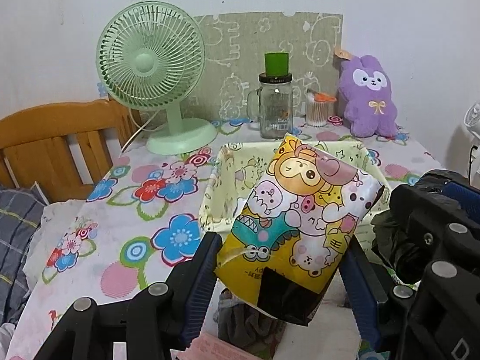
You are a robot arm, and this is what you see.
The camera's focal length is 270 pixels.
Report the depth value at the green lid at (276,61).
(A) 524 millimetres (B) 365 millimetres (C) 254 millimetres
(A) 524 millimetres
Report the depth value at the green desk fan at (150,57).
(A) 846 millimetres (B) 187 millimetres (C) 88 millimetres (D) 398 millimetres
(D) 398 millimetres
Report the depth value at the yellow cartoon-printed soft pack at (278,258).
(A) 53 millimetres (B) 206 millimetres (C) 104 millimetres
(C) 104 millimetres
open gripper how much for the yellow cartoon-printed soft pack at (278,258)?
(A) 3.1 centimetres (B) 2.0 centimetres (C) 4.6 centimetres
(C) 4.6 centimetres
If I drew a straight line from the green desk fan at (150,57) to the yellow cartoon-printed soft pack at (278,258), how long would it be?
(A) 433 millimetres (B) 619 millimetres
(A) 433 millimetres
